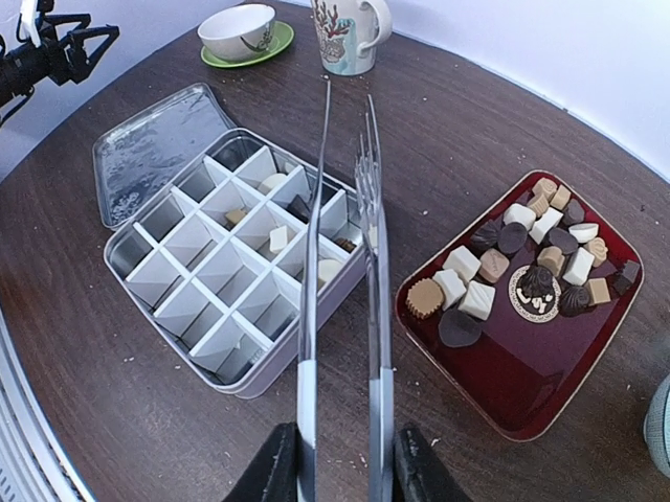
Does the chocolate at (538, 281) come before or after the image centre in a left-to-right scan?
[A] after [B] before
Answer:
[A]
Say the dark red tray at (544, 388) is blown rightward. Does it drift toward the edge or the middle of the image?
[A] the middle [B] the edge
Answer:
[B]
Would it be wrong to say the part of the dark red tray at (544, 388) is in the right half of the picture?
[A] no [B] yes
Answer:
[A]
